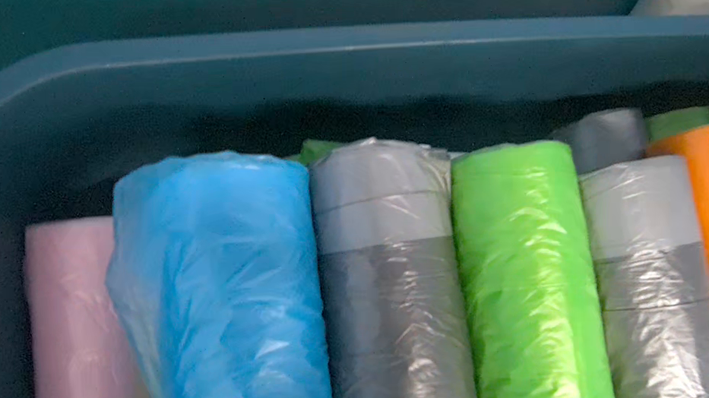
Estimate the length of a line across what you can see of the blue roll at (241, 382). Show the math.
Physical span ~ 4.5 cm
Opposite edges: (151, 393), (329, 372)
Span in pixels = sqrt((329 - 151)**2 + (393 - 372)**2) = 179 px
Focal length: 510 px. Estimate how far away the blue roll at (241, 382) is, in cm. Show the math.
Depth = focal length * physical span / span in pixels = 510 * 4.5 / 179 = 12.8 cm
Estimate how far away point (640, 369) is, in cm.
16.0
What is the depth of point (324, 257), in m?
0.150
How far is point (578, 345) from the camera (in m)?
0.152
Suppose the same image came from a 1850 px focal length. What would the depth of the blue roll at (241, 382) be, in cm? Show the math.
Depth = focal length * physical span / span in pixels = 1850 * 4.5 / 179 = 46.5 cm
